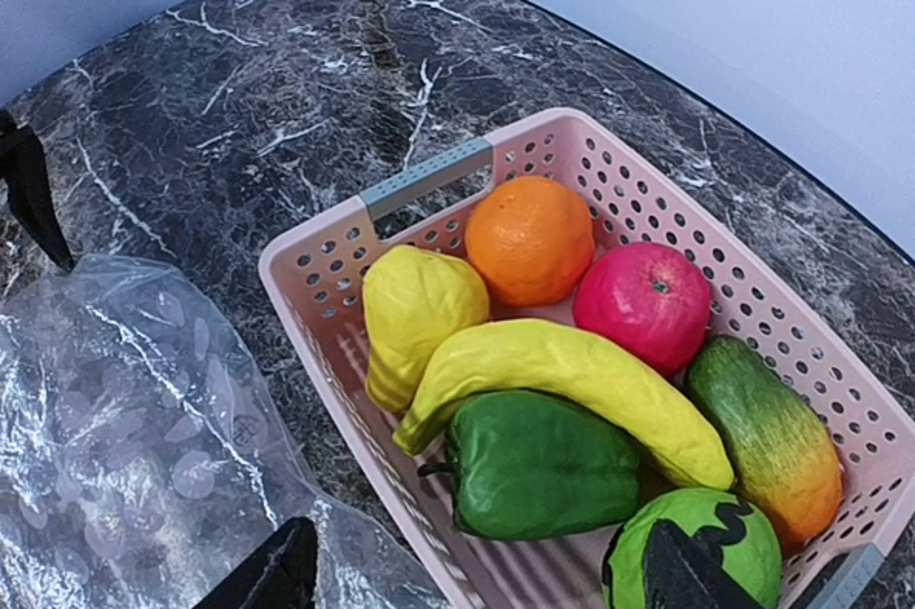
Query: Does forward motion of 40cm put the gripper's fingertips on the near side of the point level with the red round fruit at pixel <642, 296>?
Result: no
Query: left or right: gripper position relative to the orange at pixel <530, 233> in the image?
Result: left
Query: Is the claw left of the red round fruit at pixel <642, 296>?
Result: yes
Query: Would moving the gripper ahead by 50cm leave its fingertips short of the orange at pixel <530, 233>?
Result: no
